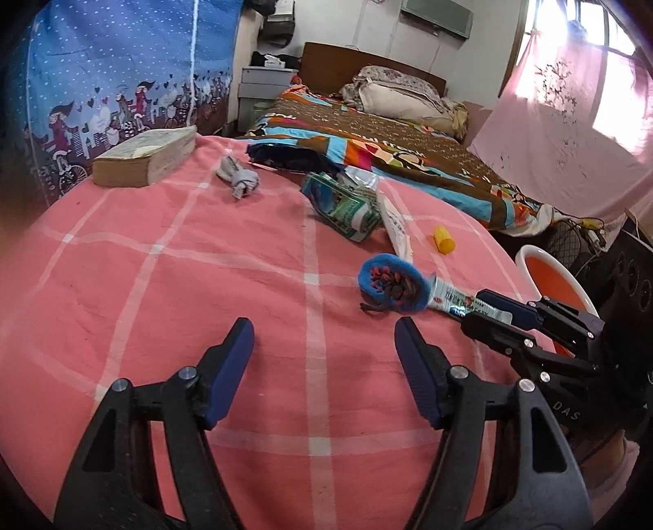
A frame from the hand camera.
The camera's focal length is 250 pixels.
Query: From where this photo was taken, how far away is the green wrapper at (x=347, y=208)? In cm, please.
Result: 18.7
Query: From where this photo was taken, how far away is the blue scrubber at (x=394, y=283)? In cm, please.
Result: 14.5
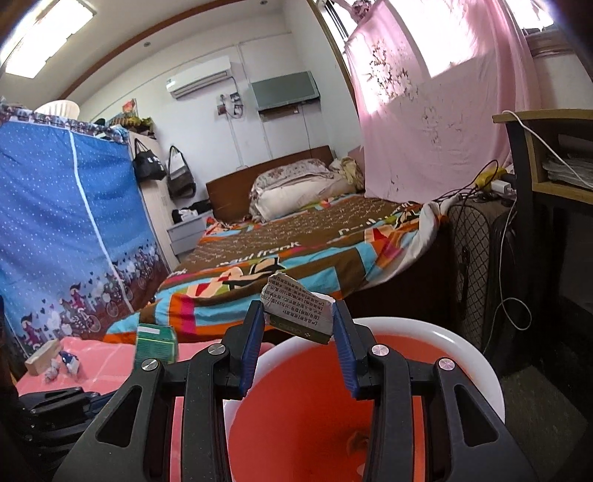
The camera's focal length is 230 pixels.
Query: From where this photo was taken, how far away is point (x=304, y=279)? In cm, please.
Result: 56.6
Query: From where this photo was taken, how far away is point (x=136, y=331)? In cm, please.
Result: 51.3
